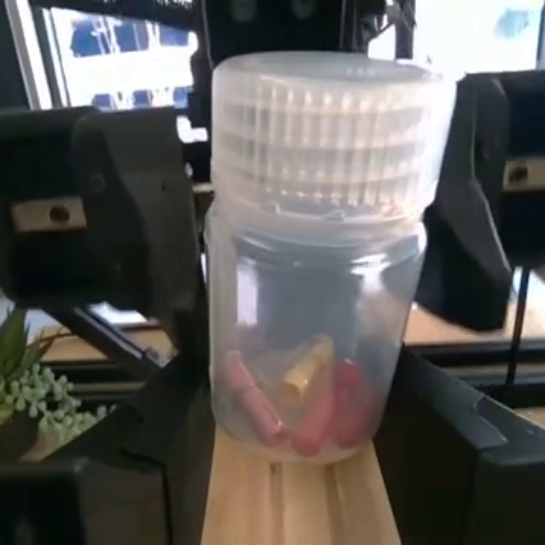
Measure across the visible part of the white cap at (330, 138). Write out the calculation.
Actual size ≈ 3.5 cm
Edge pixels: (211, 131), (444, 146)
Size in pixels = sqrt((444 - 211)^2 + (146 - 131)^2) = 233 px
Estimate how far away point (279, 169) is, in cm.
7.1
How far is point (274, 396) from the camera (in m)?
0.084
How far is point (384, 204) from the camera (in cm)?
7.2
